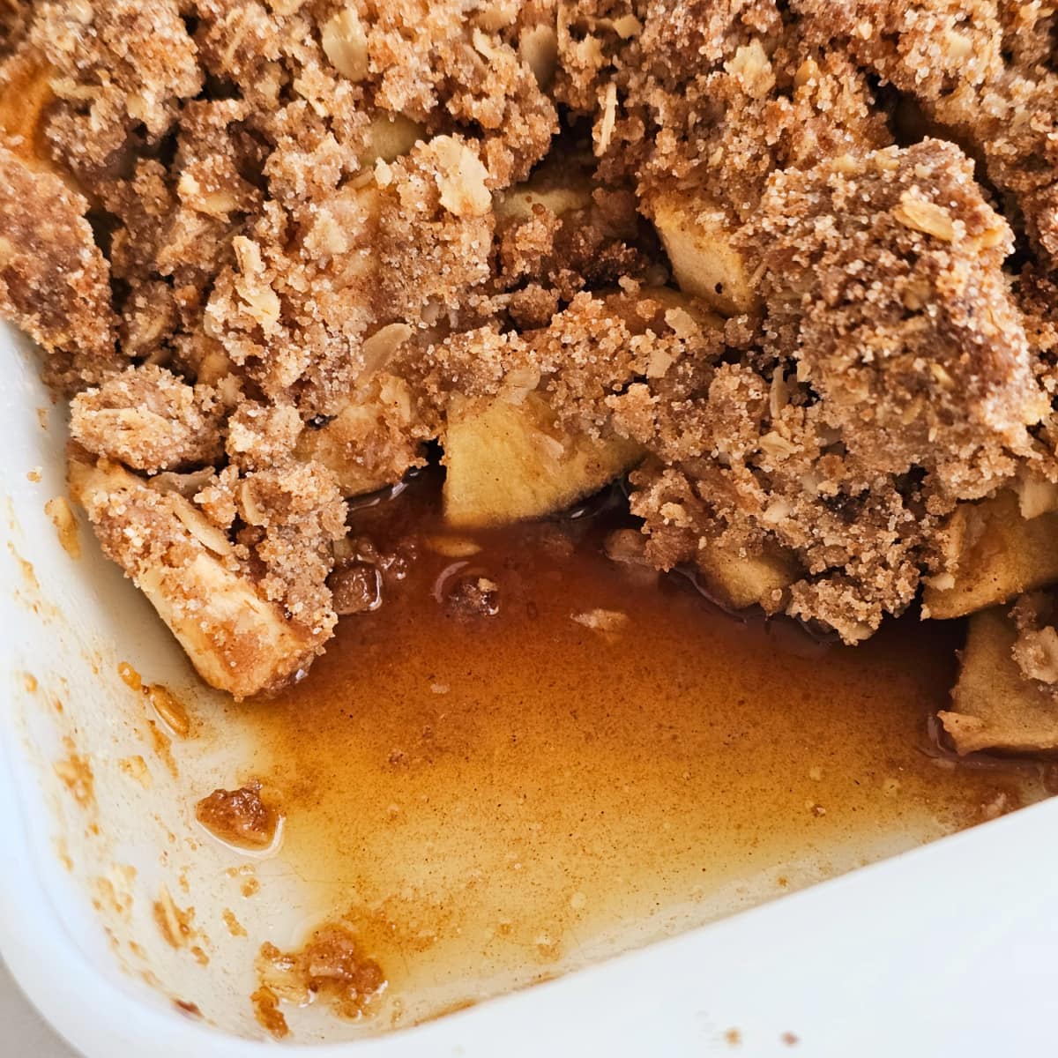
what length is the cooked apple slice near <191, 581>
It comes to about 3.8 cm.
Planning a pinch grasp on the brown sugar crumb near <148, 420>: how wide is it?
About 1.3 cm, judging by the image.
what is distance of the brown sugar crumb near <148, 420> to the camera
Roughly 18.0 cm from the viewpoint.
